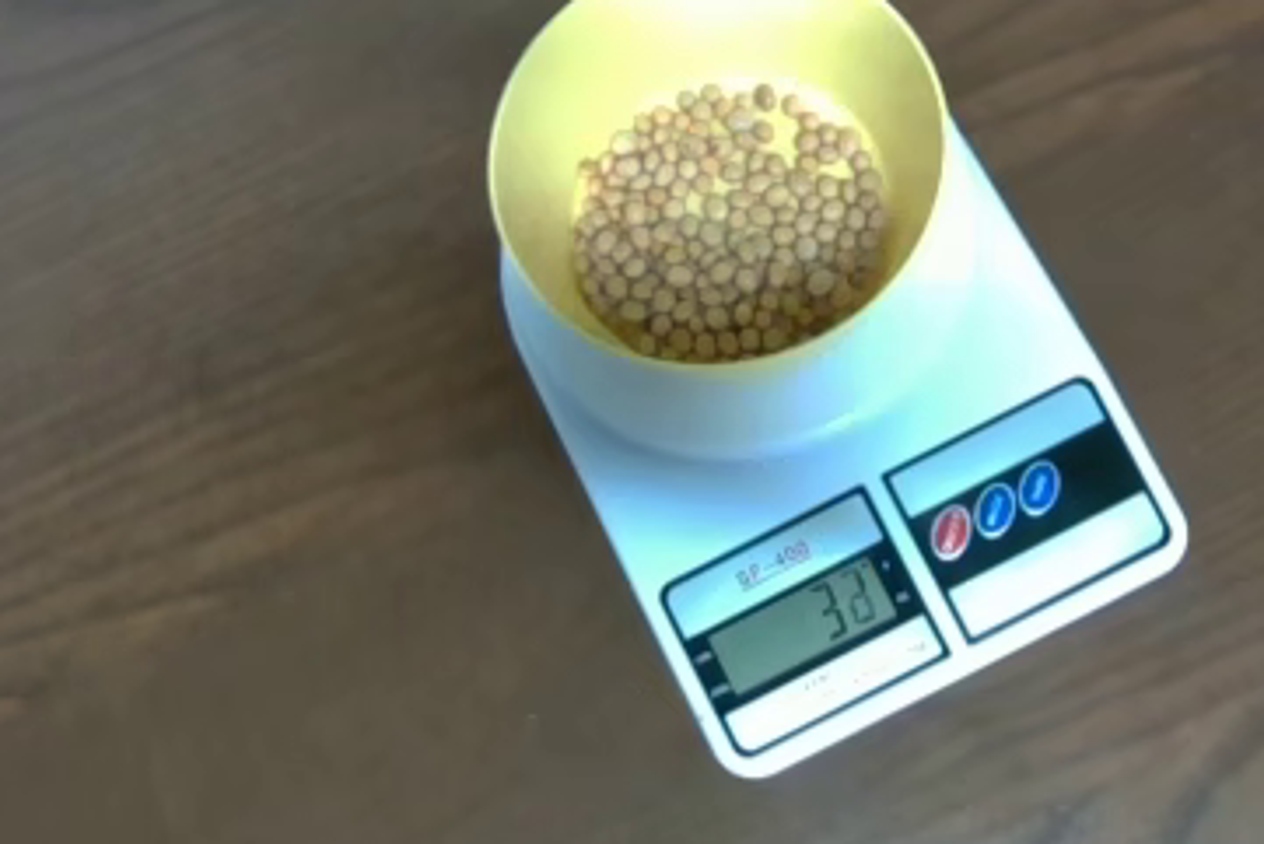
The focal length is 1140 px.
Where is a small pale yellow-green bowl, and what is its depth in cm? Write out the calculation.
Position in the image: (730, 15)
Edge pixels: (491, 157), (943, 157)
Span in pixels = 943 − 491 = 452 px
Actual span ≈ 11.8 cm
Distance from the camera = focal length × actual span / span in pixels = 1140 × 11.8 / 452 = 29.8 cm
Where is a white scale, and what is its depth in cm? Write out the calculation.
Position in the image: (849, 569)
Edge pixels: (624, 567), (1084, 337)
Span in pixels = √((1084 − 624)² + (567 − 337)²) = 514 px
Actual span ≈ 15.1 cm
Distance from the camera = focal length × actual span / span in pixels = 1140 × 15.1 / 514 = 33.5 cm
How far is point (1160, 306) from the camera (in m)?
0.357
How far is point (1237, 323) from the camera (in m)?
0.354
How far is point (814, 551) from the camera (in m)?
0.330
